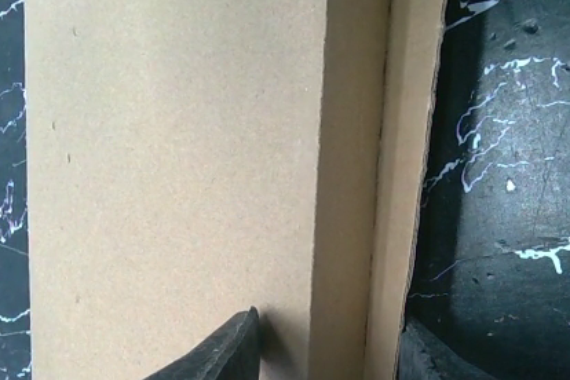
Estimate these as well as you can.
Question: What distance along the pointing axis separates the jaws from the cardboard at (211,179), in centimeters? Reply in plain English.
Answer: 3.5 cm forward.

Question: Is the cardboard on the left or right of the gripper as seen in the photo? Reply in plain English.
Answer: From what I can see, left.

